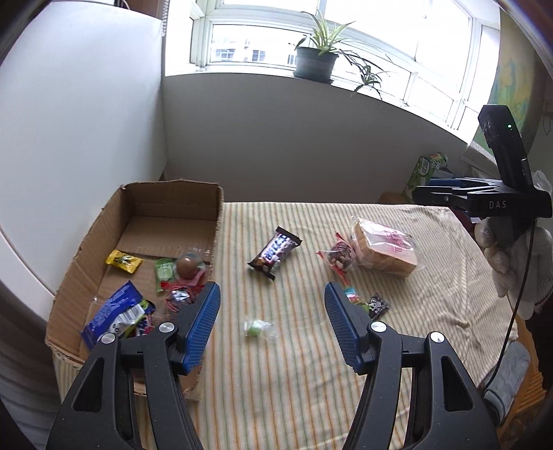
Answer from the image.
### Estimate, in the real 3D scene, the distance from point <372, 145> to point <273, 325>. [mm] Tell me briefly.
Around 808 mm.

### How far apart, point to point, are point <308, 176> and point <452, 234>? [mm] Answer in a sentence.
That's roughly 577 mm.

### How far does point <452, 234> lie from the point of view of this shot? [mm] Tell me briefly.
373 mm from the camera.

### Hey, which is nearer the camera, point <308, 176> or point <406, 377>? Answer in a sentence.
The nearer one is point <406, 377>.

